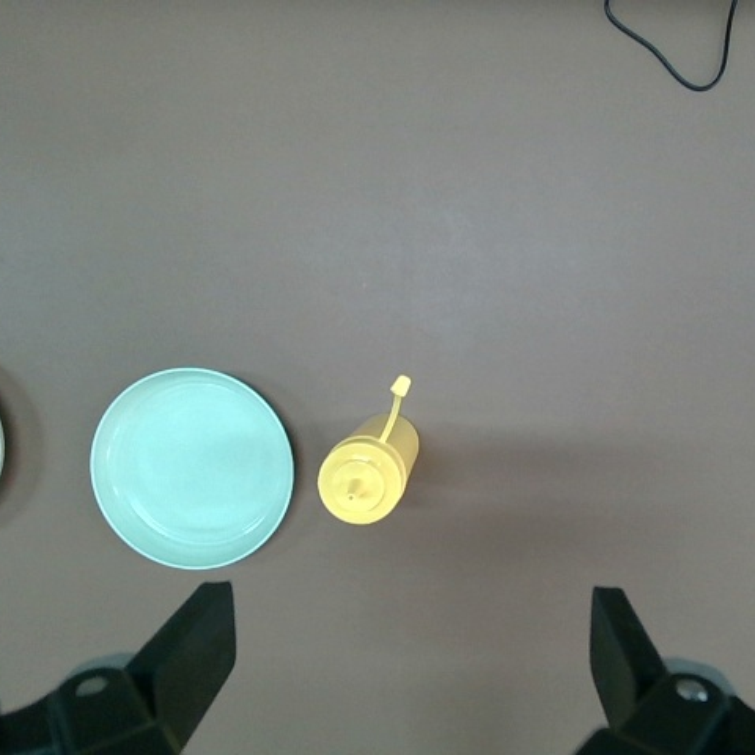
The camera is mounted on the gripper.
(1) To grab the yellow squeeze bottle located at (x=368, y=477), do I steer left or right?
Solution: left
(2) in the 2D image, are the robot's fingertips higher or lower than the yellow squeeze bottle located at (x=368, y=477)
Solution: lower
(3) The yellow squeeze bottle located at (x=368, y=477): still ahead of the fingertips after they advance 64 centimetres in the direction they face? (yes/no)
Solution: no
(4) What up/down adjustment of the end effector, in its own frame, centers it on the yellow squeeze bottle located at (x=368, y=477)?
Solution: down by 4.1 centimetres
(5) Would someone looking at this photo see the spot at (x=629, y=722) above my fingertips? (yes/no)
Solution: no
